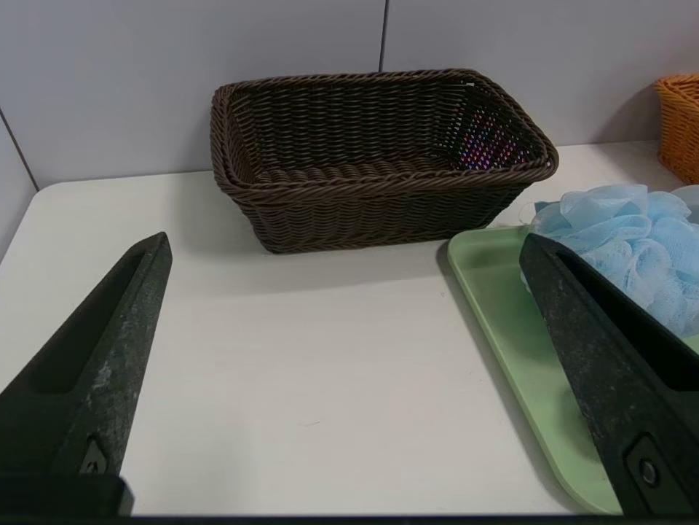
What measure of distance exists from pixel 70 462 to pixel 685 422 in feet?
0.289

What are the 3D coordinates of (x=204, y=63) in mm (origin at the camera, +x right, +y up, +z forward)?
(-150, 205, 471)

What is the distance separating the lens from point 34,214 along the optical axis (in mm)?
481

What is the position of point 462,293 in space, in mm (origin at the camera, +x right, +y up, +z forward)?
(99, -27, 428)

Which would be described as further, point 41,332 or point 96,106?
point 96,106

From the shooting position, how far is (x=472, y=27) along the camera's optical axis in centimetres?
50.3

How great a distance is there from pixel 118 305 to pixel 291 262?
1.185ft

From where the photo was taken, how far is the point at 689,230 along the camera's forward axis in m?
0.338

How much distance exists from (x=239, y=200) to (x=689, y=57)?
0.555 meters

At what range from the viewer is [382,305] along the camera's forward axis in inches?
16.31

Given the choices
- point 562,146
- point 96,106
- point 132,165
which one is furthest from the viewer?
point 562,146

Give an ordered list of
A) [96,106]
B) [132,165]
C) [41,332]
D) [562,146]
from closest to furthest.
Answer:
1. [41,332]
2. [96,106]
3. [132,165]
4. [562,146]

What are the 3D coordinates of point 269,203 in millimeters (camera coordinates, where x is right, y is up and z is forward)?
(-64, 47, 367)

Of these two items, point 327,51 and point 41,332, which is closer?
point 41,332

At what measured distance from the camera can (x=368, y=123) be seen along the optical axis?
537 millimetres

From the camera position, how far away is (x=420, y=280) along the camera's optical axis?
43.7cm

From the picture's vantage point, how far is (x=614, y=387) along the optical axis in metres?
0.088

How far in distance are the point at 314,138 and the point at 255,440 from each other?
341mm

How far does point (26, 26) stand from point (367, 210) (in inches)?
14.34

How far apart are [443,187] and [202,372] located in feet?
0.785

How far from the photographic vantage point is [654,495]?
0.078 m

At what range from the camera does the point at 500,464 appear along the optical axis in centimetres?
32.0

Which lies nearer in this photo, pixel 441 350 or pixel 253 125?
pixel 441 350
